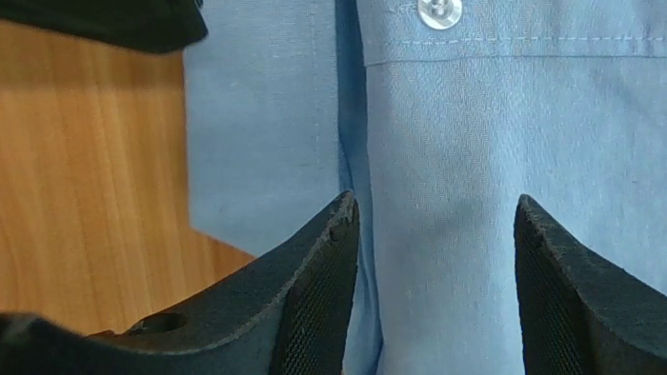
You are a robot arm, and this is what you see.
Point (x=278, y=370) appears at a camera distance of 8 cm.
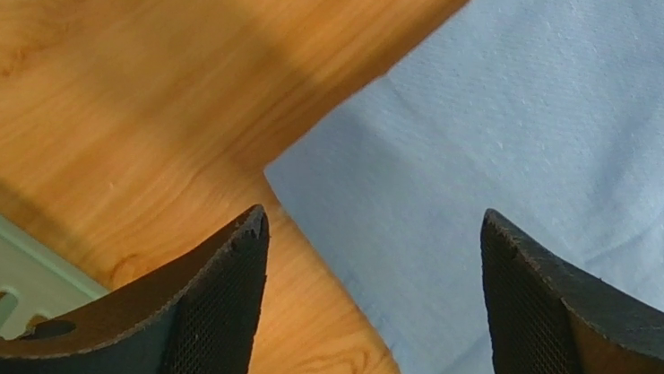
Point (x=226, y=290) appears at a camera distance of 11 cm.
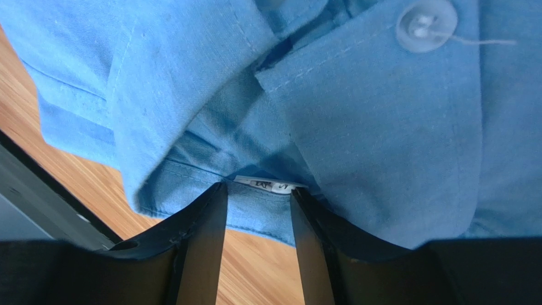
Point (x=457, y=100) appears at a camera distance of 10 cm.
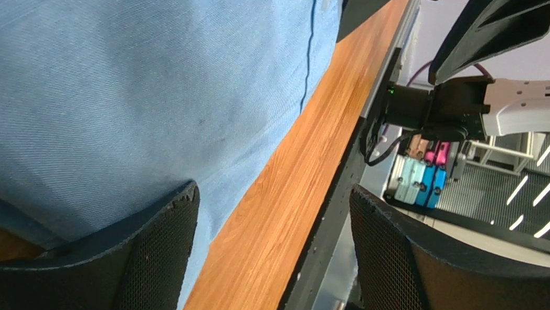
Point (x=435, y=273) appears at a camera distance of 7 cm.
